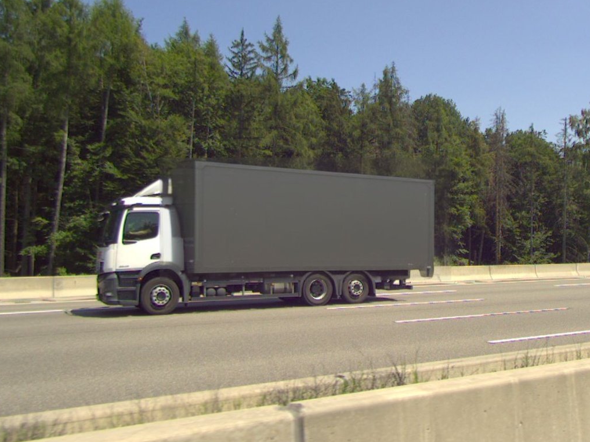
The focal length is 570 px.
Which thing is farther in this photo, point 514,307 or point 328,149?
point 328,149

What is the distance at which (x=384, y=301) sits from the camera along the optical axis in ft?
56.5

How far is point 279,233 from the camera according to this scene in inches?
670

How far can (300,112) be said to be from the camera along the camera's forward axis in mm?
54008

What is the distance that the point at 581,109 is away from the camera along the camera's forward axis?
66.6 meters

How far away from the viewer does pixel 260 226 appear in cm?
1682

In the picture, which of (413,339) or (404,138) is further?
(404,138)

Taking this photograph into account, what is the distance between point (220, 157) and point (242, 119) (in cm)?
450

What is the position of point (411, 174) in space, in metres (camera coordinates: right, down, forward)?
(11.92, -4.61, 57.57)

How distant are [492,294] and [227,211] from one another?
358 inches

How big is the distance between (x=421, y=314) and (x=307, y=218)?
5214 millimetres

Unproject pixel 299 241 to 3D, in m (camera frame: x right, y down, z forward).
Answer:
(0.16, 0.59, 17.26)

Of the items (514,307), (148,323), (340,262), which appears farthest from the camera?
(340,262)

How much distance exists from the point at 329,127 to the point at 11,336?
50128mm

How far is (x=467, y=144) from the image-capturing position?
65495 mm

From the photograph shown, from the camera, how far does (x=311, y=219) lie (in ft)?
57.3

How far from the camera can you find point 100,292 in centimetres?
2207

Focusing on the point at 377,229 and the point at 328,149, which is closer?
the point at 377,229

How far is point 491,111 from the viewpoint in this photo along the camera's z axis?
2793 inches

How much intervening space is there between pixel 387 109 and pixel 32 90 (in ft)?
103

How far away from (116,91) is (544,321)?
44.2 meters

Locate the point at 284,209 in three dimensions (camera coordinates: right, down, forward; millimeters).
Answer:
(-274, -307, 17118)

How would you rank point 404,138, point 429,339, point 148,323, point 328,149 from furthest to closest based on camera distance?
point 328,149
point 404,138
point 148,323
point 429,339
